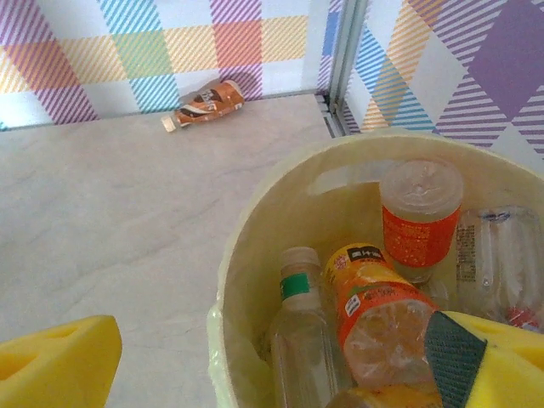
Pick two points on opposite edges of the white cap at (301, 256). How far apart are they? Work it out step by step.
Actual size ≈ 3.4 cm
Opposite edges: (280, 258), (317, 256)
Size in the image = √((317 - 280)² + (258 - 256)²) = 37 px
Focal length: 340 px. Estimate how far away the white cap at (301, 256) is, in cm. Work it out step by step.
Distance = focal length · actual size / size in the image = 340 · 3.4 / 37 = 31.2 cm
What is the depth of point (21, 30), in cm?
53.4
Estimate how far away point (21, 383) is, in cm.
5.9
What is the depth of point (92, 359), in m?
0.079
